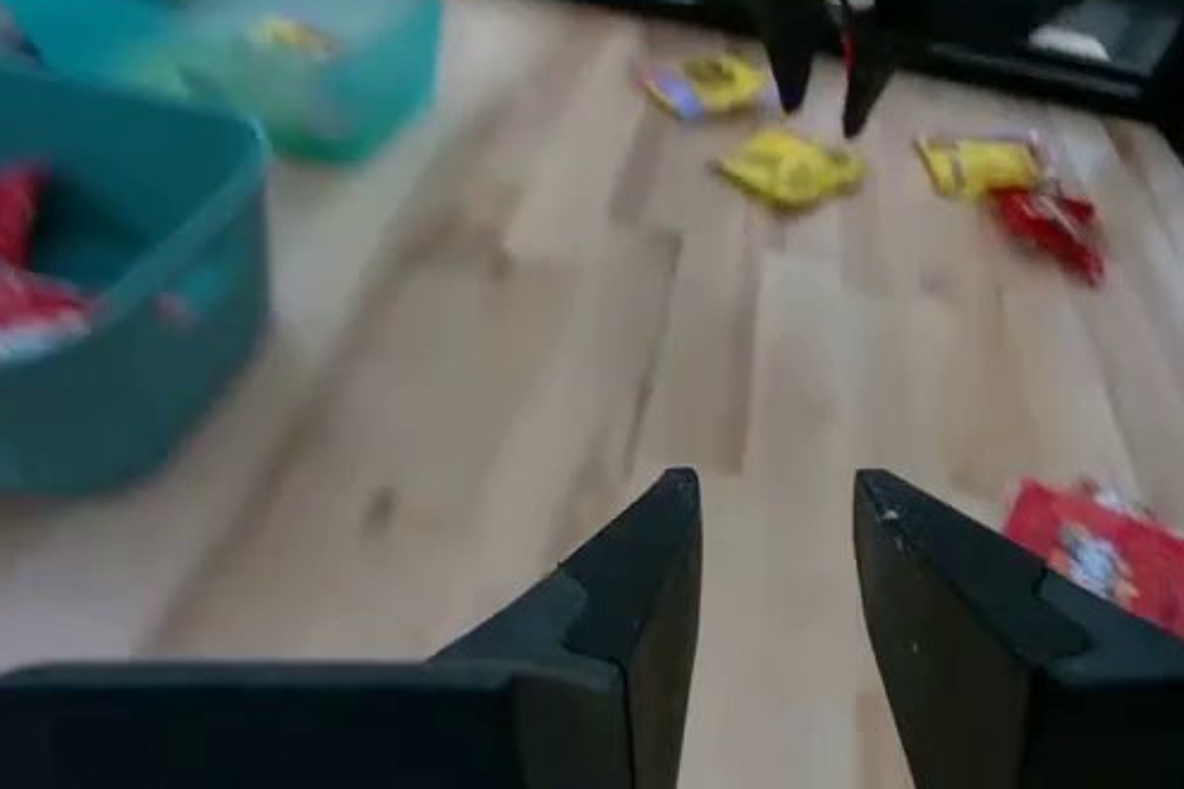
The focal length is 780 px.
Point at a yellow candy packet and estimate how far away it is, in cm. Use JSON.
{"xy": [785, 168], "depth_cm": 46.5}
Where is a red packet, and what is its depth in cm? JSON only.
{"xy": [1120, 558], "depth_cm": 29.7}
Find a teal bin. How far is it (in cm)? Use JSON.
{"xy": [63, 421], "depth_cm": 22.4}
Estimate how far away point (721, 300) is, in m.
0.39
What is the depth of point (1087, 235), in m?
0.47
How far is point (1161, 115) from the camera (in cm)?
62.9
